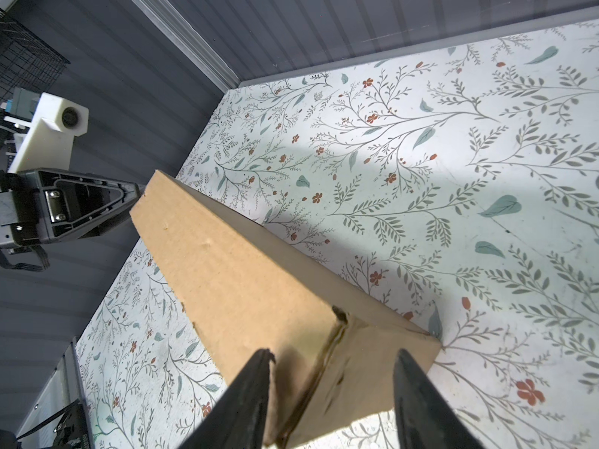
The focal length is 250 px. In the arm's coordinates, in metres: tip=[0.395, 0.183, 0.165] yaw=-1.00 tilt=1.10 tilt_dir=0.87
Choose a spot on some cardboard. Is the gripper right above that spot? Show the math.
Cardboard: at (258, 295)
Spot straight below the gripper: (328, 362)
Offset right in the picture ≈ -0.032 m
Offset up in the picture ≈ 0.026 m
Picture right, in the arm's axes = (cos(yaw), sin(yaw)) = (cos(-1.00), sin(-1.00)) = (0.540, -0.841)
Picture up, in the arm's axes = (-sin(yaw), cos(yaw)) = (0.841, 0.540)
Move = offset right · picture right + offset up · picture up = -0.032 · (0.540, -0.841) + 0.026 · (0.841, 0.540) = (0.005, 0.041) m
New position = tip + move = (0.395, 0.183) + (0.005, 0.041) = (0.400, 0.224) m
Length of the move = √(0.005² + 0.041²) = 0.041 m
Lined up (within 0.02 m)? 0.041 ≥ 0.02, so no
